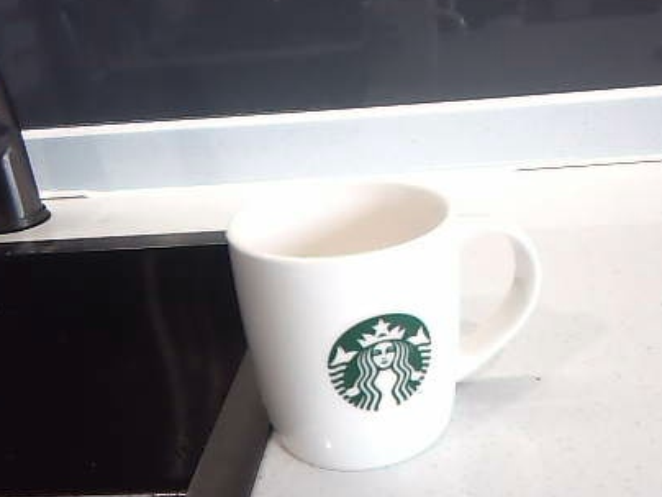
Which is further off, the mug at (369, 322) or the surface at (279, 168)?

surface at (279, 168)

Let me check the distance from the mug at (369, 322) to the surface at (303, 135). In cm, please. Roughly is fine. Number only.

37

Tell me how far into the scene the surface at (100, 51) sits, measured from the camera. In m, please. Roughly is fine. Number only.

0.61

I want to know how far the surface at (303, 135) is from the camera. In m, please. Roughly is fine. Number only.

0.60

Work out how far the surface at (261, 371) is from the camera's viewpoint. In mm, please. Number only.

282

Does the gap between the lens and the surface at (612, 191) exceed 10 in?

yes

